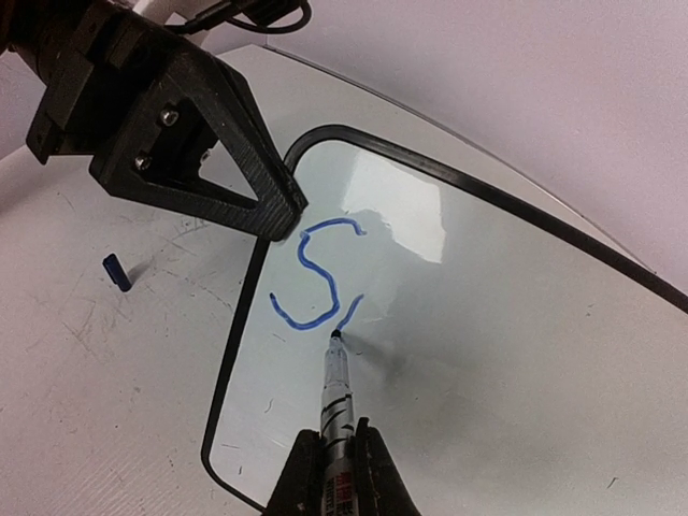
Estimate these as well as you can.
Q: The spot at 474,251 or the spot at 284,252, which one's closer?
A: The spot at 474,251.
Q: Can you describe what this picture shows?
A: A gripper holds a marker against a black-edged whiteboard with blue writing on it, while another black gripper arm reaches in at the upper left.
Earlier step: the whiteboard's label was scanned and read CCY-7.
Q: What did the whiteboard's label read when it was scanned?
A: The whiteboard's label read CCY-7.
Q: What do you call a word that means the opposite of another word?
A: An antonym
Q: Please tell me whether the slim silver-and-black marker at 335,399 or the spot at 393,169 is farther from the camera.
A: The spot at 393,169.
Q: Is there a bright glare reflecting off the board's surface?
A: Yes, near the top
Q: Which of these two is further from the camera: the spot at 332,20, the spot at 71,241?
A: The spot at 332,20.
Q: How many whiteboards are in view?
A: One
